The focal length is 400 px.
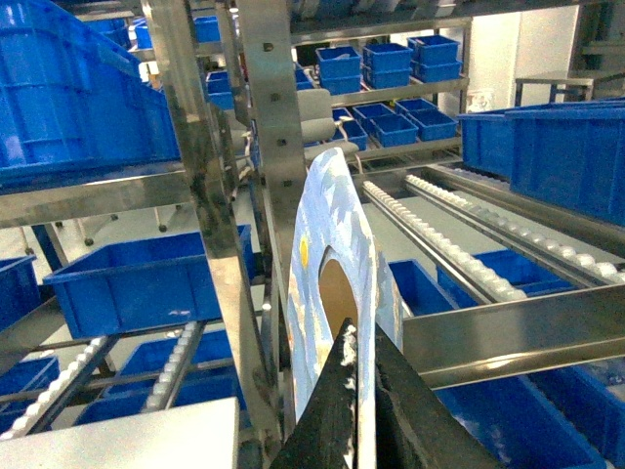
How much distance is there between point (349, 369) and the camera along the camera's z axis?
7.6cm

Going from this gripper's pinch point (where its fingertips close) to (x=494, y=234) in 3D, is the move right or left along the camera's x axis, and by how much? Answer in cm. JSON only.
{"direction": "right", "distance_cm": 34.1}

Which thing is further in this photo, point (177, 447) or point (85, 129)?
point (177, 447)

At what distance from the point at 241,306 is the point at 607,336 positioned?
0.456 metres

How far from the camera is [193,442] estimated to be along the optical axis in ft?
1.778

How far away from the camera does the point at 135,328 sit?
1.018 metres

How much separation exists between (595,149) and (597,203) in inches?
3.60

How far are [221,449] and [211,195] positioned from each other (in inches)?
13.60

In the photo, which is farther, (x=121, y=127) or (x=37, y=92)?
(x=121, y=127)

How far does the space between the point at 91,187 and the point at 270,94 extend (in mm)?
222

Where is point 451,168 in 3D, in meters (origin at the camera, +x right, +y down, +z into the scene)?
(0.429, -0.240, 1.284)

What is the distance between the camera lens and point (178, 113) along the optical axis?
1.312 feet

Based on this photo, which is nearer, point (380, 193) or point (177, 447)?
point (177, 447)

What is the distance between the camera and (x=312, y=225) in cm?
14.4

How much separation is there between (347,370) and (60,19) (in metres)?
0.523

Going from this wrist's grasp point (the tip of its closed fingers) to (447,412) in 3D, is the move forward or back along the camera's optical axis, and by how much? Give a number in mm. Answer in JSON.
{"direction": "back", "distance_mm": 34}

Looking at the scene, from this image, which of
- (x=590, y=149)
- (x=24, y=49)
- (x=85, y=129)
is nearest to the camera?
(x=24, y=49)

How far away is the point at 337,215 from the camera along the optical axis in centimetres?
11.8

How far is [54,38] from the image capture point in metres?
0.409

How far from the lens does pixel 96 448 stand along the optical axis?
553 millimetres

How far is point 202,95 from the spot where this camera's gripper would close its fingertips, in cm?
37.4

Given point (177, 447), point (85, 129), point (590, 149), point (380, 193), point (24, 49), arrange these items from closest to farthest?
1. point (24, 49)
2. point (85, 129)
3. point (177, 447)
4. point (590, 149)
5. point (380, 193)

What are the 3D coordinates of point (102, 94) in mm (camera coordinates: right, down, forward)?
(-279, -188, 497)

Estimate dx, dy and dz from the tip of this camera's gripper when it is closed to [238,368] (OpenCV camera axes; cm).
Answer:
(-12.3, 15.6, 44.6)

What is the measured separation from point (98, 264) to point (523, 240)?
3.690ft

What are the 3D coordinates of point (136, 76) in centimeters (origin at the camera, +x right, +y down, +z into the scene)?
(-30.4, -27.2, 64.1)

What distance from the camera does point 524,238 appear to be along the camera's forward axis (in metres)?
0.700
